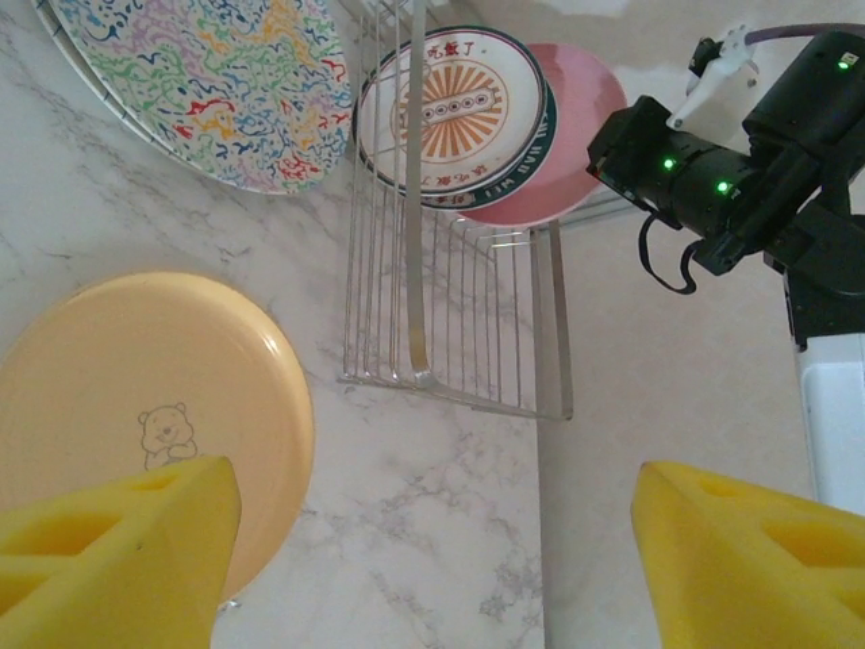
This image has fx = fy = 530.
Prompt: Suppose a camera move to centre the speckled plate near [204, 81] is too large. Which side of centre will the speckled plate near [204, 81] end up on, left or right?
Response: right

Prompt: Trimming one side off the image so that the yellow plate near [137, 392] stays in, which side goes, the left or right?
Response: right

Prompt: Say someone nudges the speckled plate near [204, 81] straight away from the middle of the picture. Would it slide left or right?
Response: left

